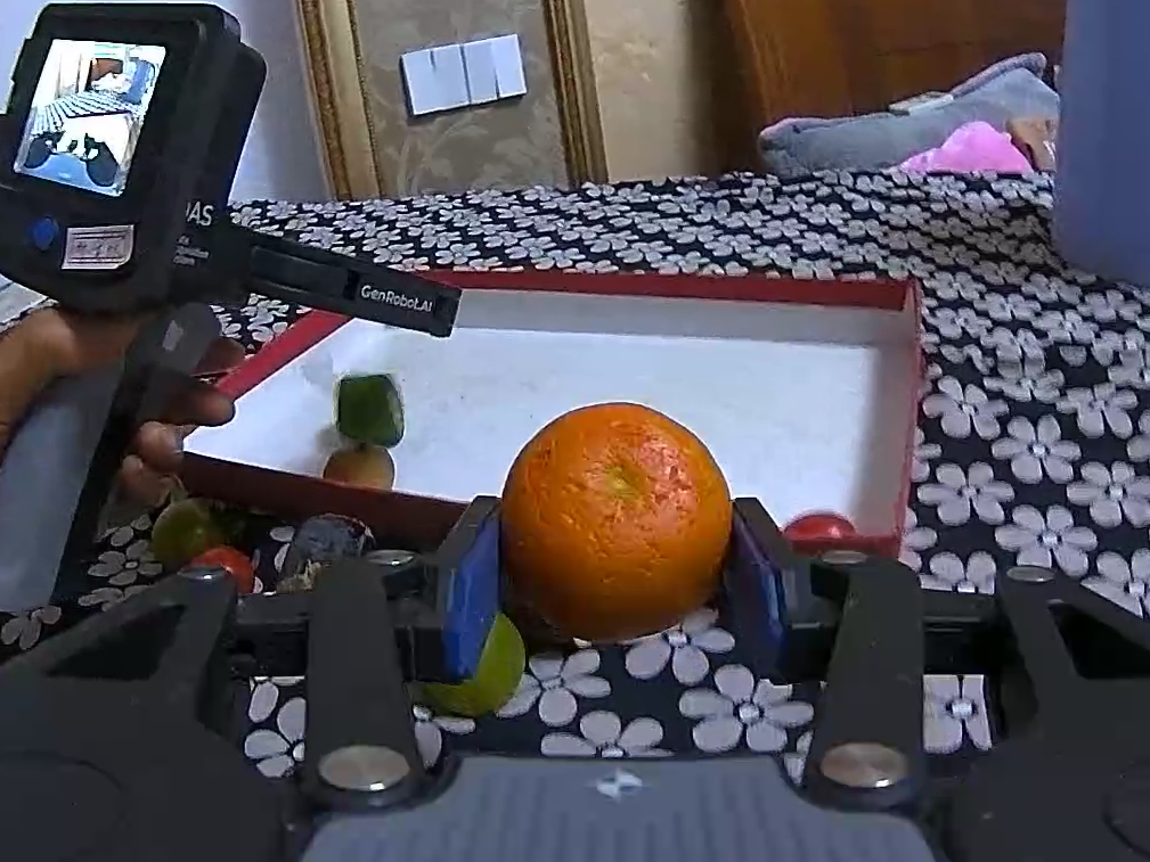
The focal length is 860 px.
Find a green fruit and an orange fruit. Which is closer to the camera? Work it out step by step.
Green fruit: at (512, 662), depth: about 22.9 cm
Orange fruit: at (613, 498), depth: about 12.0 cm
Depths: 12.0 < 22.9
Closer to the camera: orange fruit
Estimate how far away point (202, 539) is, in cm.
29.7
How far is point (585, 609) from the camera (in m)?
0.12
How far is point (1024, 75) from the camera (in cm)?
145.0
